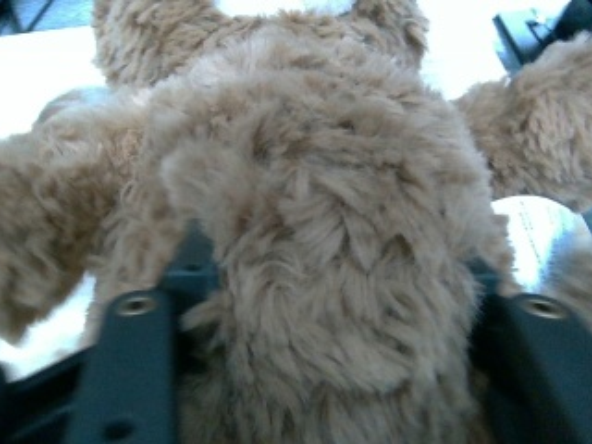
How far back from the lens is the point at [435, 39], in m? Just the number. 0.250
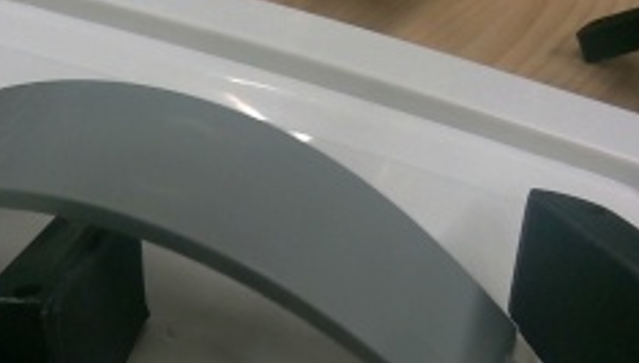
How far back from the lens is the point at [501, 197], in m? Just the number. 0.136
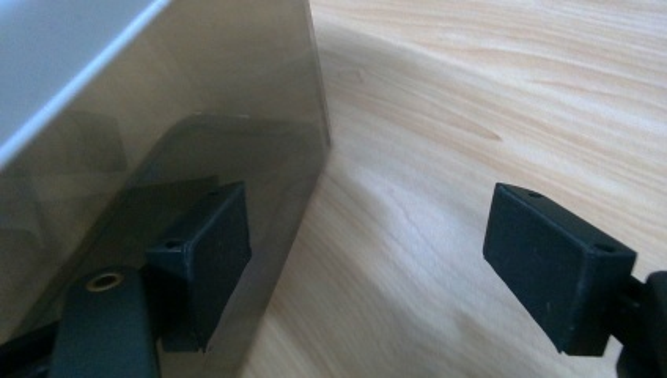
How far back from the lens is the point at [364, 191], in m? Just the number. 0.174
